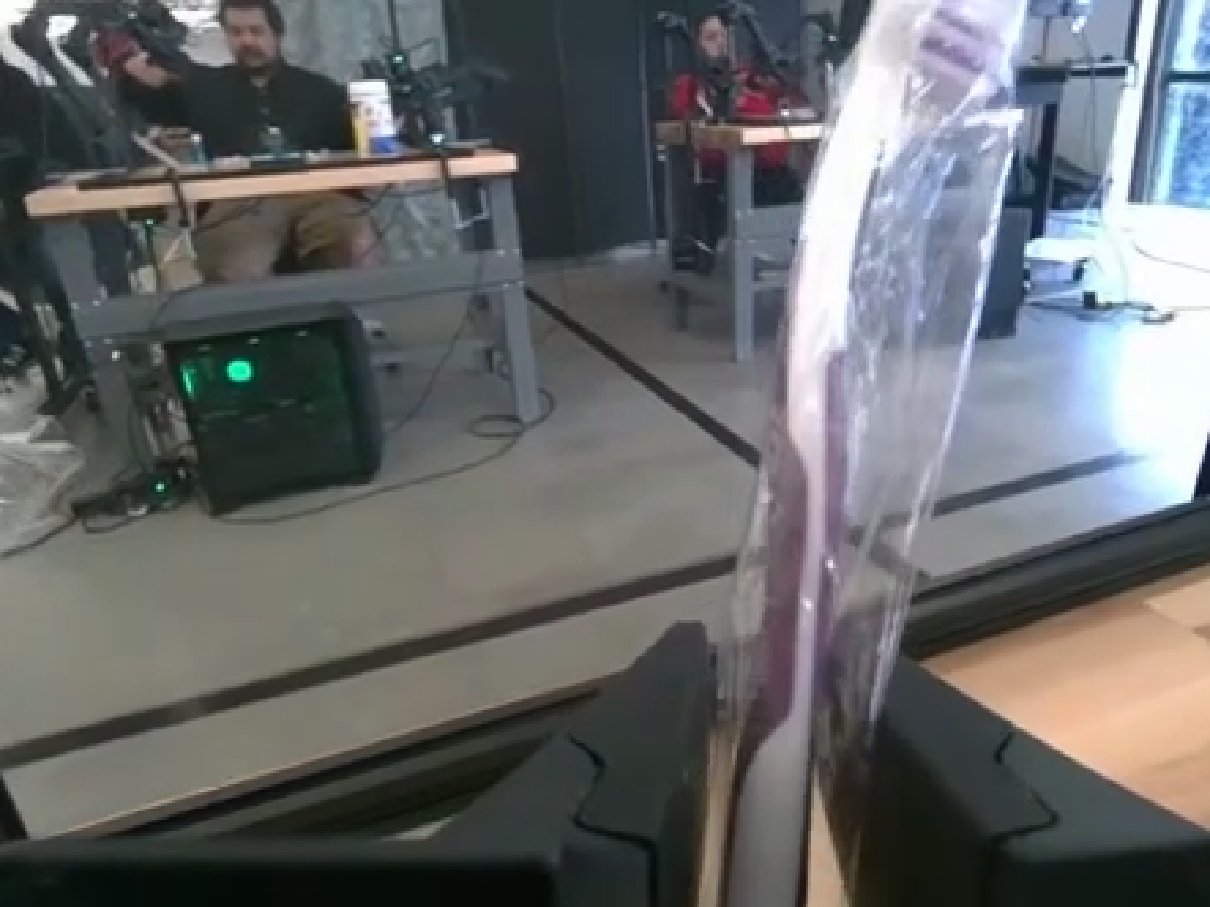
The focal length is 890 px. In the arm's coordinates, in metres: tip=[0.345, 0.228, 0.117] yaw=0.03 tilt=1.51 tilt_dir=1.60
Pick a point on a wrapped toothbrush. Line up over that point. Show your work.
Wrapped toothbrush: pixel (831, 411)
Where the gripper would land: (767, 654)
Gap right in the image ≈ 0.005 m
Gap up in the image ≈ -0.012 m (measured parallel to the ground, though from here the point appears above the landing spot)
Image right, in the arm's axes = (cos(yaw), sin(yaw)) = (cos(0.03), sin(0.03)) = (1.000, 0.030)
Image up, in the arm's axes = (-sin(yaw), cos(yaw)) = (-0.030, 1.000)
Move = gap right · image right + gap up · image up = 0.005 · (1.000, 0.030) + (-0.012) · (-0.030, 1.000) = (0.005, -0.012) m
Target = tip + move = (0.345, 0.228) + (0.005, -0.012) = (0.350, 0.216) m
Length of the move = √(0.005² + (-0.012)²) = 0.013 m
Lined up before moving (within 0.02 m)? 0.013 < 0.02, so yes
